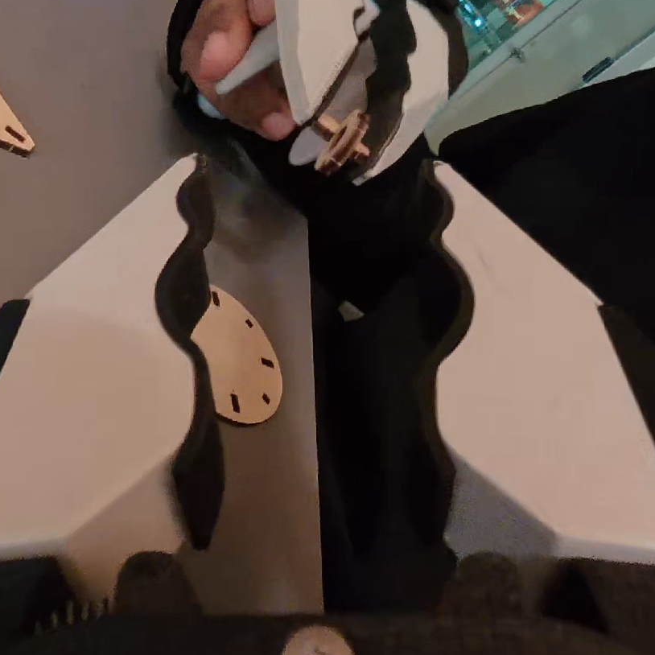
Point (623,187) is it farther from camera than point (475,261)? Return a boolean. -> true
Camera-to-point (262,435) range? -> 0.214 metres
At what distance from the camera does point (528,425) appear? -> 0.077 metres
